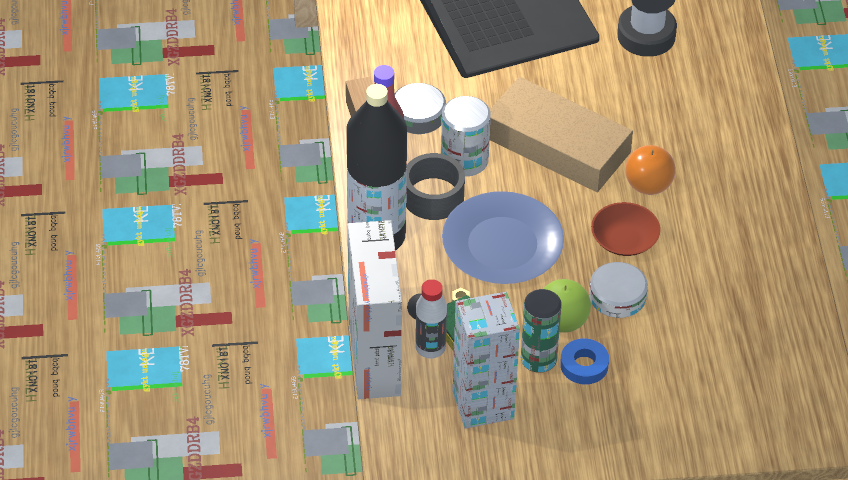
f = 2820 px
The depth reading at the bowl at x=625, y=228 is 426 centimeters.
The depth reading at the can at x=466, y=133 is 425 centimeters.
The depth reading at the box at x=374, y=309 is 390 centimeters.
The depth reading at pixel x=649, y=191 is 428 centimeters.
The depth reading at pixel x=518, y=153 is 436 centimeters.
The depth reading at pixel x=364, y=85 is 439 centimeters.
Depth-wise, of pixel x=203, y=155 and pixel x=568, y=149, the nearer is pixel x=568, y=149.
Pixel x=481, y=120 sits 426 centimeters from the camera.
